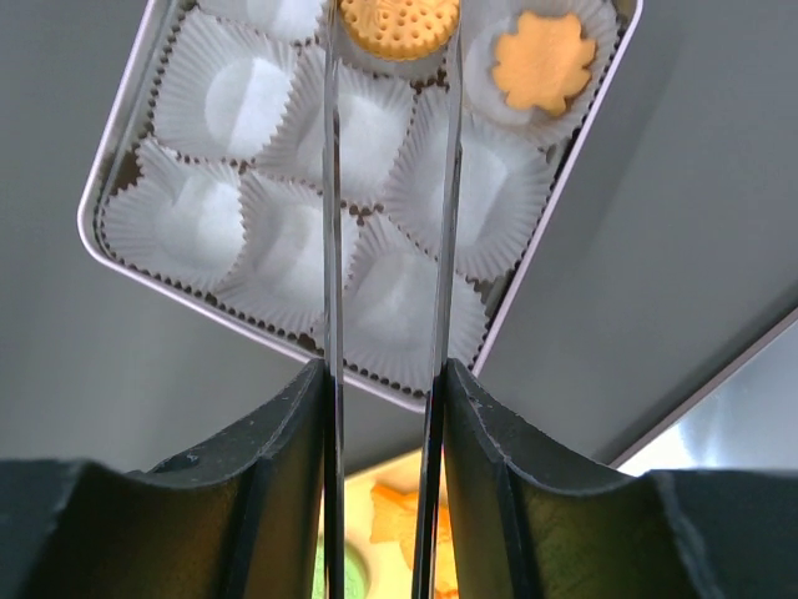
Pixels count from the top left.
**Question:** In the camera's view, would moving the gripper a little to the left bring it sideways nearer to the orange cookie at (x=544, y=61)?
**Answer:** no

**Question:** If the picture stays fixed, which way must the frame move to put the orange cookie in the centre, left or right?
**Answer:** right

